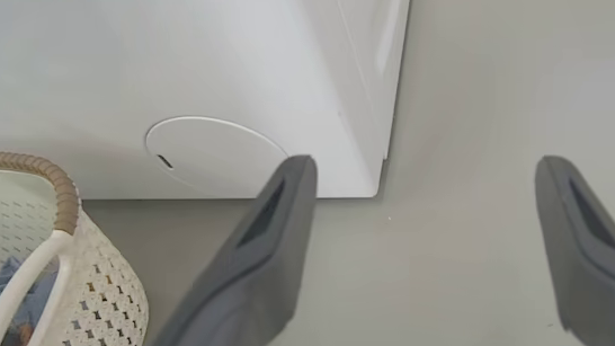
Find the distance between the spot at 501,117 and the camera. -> Approx. 0.443 m.
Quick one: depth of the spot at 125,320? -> Approx. 0.404 m.
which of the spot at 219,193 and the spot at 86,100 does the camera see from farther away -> The spot at 219,193.
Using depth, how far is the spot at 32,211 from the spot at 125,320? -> Approx. 0.107 m.
